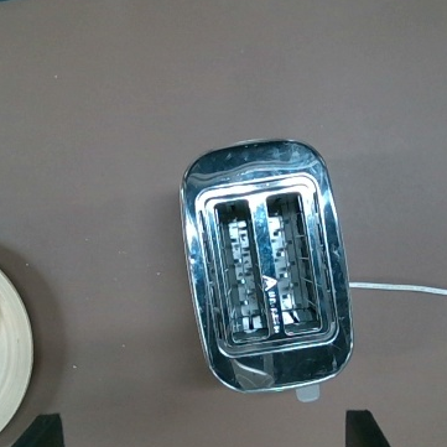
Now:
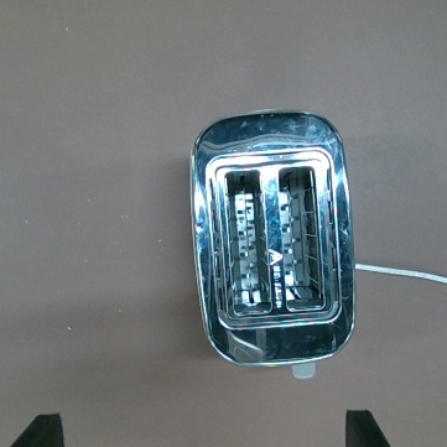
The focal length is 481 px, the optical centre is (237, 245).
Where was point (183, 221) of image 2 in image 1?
[179, 253]
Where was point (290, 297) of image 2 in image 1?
[288, 321]
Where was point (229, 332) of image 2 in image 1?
[231, 360]
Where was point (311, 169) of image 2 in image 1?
[298, 193]
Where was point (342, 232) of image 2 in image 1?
[333, 253]
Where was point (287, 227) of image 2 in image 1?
[282, 251]
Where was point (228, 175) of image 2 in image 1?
[218, 205]
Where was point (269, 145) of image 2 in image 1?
[255, 173]
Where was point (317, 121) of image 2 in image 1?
[300, 148]
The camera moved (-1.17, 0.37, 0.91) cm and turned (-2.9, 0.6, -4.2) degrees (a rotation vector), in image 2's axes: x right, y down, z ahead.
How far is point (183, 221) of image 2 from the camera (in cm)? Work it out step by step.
Match in image 1: (179, 253)
Lens distortion: small
Corrected for the turn = (179, 253) rotated by (2.9, -0.6, 4.2) degrees = (174, 224)
Parallax in x = 174 - 183 = -9 px, too small to triangulate
Depth by eye ≈ 64.6 cm
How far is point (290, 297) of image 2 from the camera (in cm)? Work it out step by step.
Match in image 1: (288, 321)
Lens distortion: small
Corrected for the turn = (288, 321) rotated by (2.9, -0.6, 4.2) degrees = (278, 299)
Parallax in x = 278 - 290 = -12 px
Pixels from centre = 278 - 237 = 41 px
Depth = (focal length × move right - pixels from centre × move ahead) / parallax = (481 × (-1.17) - 41 × 0.91) / (-12) = (-562.77 - 37.31) / (-12) = -600.08 / (-12) = 50.0 cm
